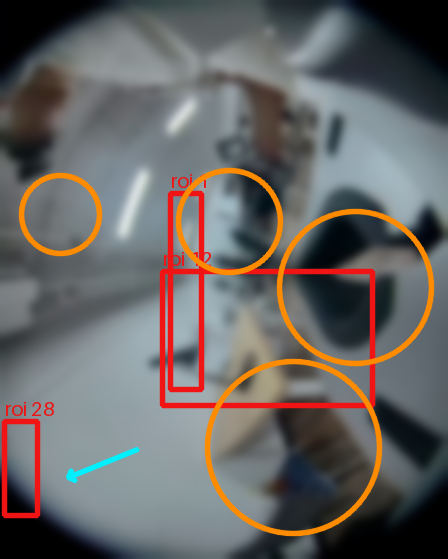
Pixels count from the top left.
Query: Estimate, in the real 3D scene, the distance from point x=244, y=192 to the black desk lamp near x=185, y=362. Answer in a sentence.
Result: The estimated distance from the black desk lamp near x=185, y=362 to point x=244, y=192 is 0.70 metres.
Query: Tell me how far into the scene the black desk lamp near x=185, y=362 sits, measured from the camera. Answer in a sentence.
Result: The camera sees the black desk lamp near x=185, y=362 at a depth of 0.56 metres.
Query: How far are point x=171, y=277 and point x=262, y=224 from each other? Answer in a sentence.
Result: distance from point x=171, y=277 to point x=262, y=224 is roughly 3.53 metres
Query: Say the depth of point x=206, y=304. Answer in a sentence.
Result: From the viewpoint of this photo, point x=206, y=304 is 3.89 metres away.
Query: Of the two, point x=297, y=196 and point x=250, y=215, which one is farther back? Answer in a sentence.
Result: Given point x=297, y=196 and point x=250, y=215, the farther one from the lens is point x=297, y=196.
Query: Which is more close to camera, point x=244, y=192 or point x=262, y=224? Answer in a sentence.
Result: Comparing point x=244, y=192 with point x=262, y=224, the nearer to the camera is point x=244, y=192.
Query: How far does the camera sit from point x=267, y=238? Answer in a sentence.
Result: Along the camera's viewing axis, point x=267, y=238 is 3.93 metres out.
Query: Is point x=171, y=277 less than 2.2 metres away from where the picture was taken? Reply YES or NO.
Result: NO.
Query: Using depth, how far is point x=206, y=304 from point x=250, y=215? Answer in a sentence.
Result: The distance from point x=206, y=304 to point x=250, y=215 is 3.83 metres.
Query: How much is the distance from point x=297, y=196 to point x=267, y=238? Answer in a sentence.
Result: Between point x=297, y=196 and point x=267, y=238, the distance is 1.63 metres.
